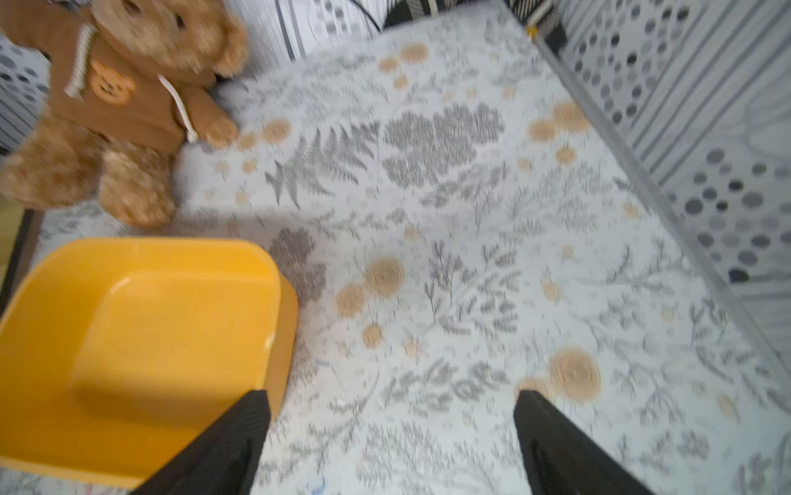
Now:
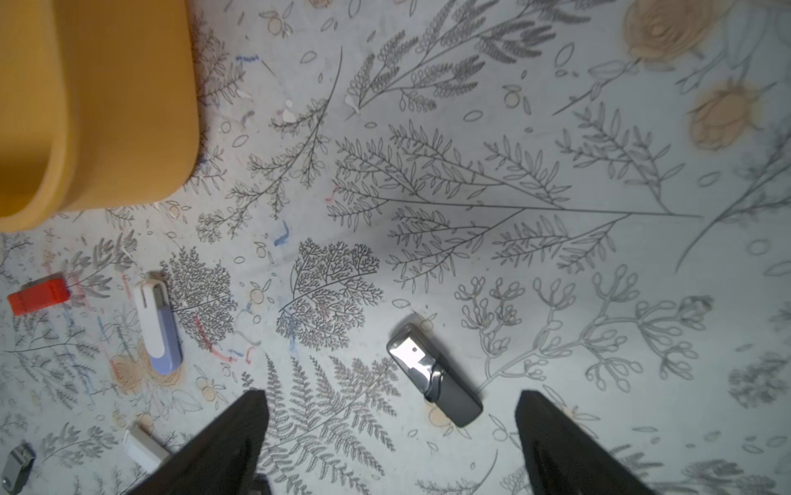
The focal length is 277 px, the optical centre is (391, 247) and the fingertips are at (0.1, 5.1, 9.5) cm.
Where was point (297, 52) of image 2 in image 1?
[353, 368]
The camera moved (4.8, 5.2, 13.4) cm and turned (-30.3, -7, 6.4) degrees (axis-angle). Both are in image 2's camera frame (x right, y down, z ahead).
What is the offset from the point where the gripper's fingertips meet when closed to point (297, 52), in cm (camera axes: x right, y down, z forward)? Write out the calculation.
In image 1: (353, 368)
Lens distortion: small, but non-square pixels can throw off triangulation
Estimated depth ≈ 13.8 cm
Right of the camera ≈ -4.7 cm
Down from the camera ≈ -9.0 cm
From the fingertips = (right, down, depth) − fingertips = (-4.7, -9.0, 13.8) − (0.1, 5.1, 9.5) = (-4.8, -14.1, 4.3) cm
Between the fingers? no
